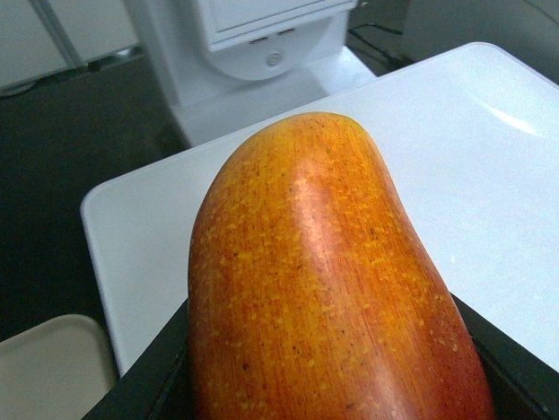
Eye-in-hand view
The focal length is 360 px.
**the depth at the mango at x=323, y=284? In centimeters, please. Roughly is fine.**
6 cm

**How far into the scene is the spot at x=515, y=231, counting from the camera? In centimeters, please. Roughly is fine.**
24 cm

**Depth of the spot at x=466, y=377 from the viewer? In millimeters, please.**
61 mm

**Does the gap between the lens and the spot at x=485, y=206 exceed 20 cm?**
yes

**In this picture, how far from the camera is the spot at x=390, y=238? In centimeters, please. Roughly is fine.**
7 cm

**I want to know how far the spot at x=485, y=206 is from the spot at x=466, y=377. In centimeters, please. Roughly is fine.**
22 cm

